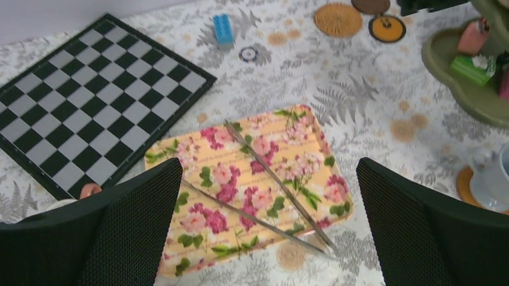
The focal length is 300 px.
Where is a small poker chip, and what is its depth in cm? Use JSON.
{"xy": [248, 53], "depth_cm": 61.4}
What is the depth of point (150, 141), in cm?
49.2
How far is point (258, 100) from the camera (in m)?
0.558
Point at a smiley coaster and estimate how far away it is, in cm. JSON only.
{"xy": [386, 25], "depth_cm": 65.7}
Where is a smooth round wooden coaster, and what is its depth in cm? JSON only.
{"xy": [465, 174], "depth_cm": 48.4}
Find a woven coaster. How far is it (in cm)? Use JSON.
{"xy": [337, 17], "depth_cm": 66.5}
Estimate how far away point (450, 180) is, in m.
0.485
